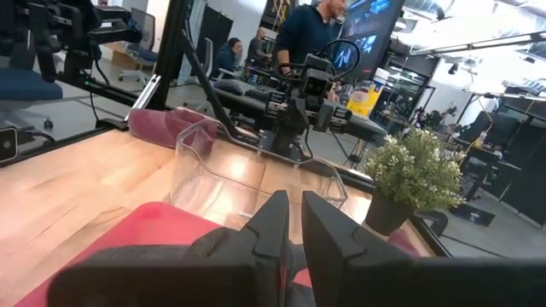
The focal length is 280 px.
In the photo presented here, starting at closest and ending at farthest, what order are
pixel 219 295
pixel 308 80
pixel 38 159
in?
pixel 219 295, pixel 38 159, pixel 308 80

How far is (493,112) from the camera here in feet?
14.315

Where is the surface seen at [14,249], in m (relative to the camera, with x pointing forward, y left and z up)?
(0.268, 0.253, -0.093)

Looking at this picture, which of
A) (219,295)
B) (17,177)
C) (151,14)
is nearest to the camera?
(219,295)

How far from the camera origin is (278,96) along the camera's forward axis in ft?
1.915

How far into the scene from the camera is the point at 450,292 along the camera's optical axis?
0.116 feet

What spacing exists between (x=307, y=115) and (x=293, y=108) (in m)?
0.036

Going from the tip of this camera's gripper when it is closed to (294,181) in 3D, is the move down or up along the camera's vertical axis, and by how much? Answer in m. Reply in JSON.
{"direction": "down", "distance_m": 0.046}

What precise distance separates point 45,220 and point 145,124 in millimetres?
326

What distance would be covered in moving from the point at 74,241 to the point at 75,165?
0.180m

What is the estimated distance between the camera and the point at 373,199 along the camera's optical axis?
57.3 cm

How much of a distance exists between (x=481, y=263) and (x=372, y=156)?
21.20 inches

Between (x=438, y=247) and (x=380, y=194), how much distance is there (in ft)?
0.635

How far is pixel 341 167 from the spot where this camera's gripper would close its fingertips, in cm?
77.0

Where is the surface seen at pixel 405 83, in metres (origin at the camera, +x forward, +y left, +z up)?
(4.896, -2.380, 1.265)

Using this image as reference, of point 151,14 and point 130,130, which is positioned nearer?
point 130,130

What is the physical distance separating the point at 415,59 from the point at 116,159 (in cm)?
543.3

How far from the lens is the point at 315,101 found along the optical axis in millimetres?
589

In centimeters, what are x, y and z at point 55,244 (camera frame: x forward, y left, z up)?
(28.8, 23.0, -9.5)

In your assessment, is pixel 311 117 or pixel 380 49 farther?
pixel 380 49

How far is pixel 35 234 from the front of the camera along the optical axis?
29.1 cm

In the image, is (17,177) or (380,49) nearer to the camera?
(17,177)

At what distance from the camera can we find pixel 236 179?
569mm

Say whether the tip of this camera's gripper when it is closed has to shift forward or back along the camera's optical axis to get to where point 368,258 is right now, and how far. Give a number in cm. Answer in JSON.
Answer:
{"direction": "back", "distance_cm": 5.1}

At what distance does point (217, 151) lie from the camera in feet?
2.212

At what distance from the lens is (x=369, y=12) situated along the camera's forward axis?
1.118m

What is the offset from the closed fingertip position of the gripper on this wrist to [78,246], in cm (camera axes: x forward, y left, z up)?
(18.7, 22.1, -8.1)
